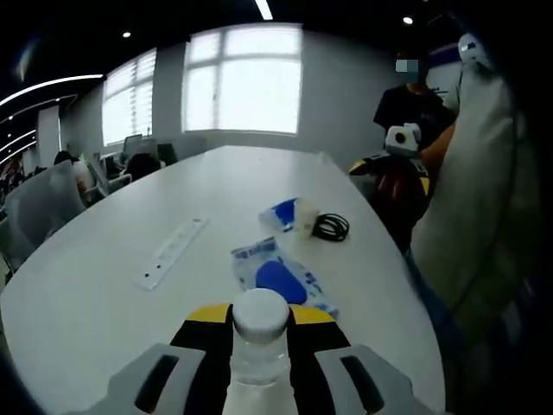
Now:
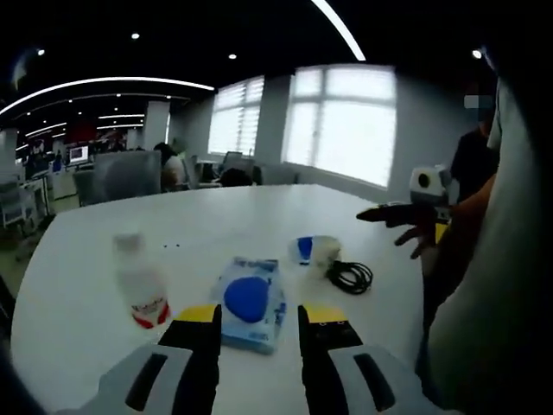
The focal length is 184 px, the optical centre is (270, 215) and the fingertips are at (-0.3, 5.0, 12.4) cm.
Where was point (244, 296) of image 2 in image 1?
[278, 284]
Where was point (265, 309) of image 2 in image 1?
[302, 285]
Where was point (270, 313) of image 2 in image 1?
[308, 286]
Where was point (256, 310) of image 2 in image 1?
[298, 291]
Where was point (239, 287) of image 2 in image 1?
[266, 278]
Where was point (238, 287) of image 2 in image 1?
[264, 279]
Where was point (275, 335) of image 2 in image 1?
[328, 301]
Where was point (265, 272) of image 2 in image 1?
[270, 253]
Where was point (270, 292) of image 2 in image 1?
[290, 269]
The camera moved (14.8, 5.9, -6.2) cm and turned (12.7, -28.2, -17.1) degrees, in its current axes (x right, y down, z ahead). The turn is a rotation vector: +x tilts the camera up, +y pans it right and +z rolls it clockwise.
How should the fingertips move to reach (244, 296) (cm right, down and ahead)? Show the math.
In image 1: (278, 284)
Lens distortion: small
With the camera's turn undone = (278, 284) rotated by (-12.7, 28.2, 17.1) degrees = (350, 365)
Shift in x = 350 - 244 = 106 px
Pixels from centre = 350 - 270 = 80 px
Depth = (focal length * move right - pixels from centre * move ahead) / shift = (184 * 14.8 - 80 * (-6.2)) / 106 = (2723.2 - (-496)) / 106 = 3219.2 / 106 = 30.4 cm
Right of the camera ≈ -4.5 cm
Down from the camera ≈ 14.5 cm
From the fingertips = (right, down, depth) - fingertips = (-4.5, 14.5, 30.4) - (-0.3, 5.0, 12.4) = (-4.2, 9.5, 18.0) cm
Between the fingers? no
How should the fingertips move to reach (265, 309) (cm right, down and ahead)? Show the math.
In image 1: (302, 285)
Lens distortion: small
With the camera's turn undone = (302, 285) rotated by (-12.7, 28.2, 17.1) degrees = (385, 387)
Shift in x = 385 - 265 = 120 px
Pixels from centre = 385 - 270 = 115 px
Depth = (focal length * move right - pixels from centre * move ahead) / shift = (184 * 14.8 - 115 * (-6.2)) / 120 = (2723.2 - (-713)) / 120 = 3436.2 / 120 = 28.6 cm
Right of the camera ≈ -0.8 cm
Down from the camera ≈ 15.9 cm
From the fingertips = (right, down, depth) - fingertips = (-0.8, 15.9, 28.6) - (-0.3, 5.0, 12.4) = (-0.5, 10.9, 16.2) cm
Between the fingers? no
